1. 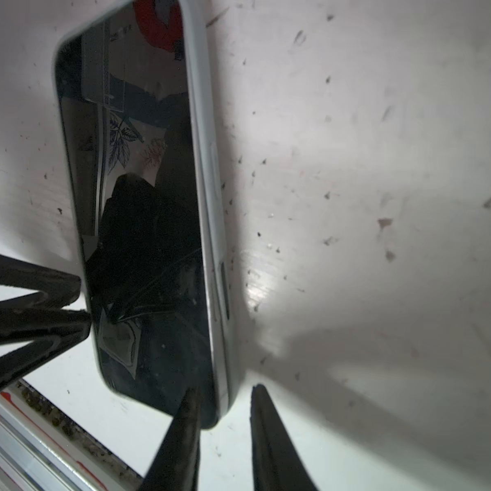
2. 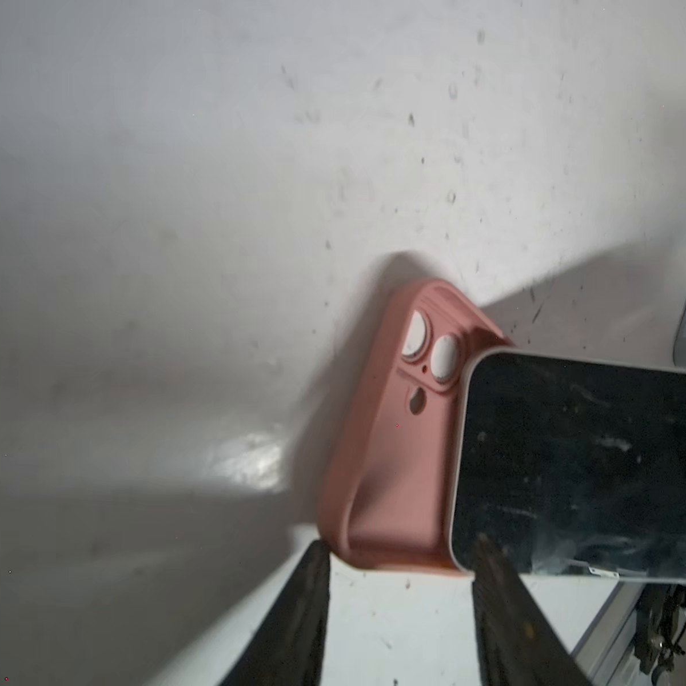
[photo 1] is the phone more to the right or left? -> left
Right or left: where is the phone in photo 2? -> right
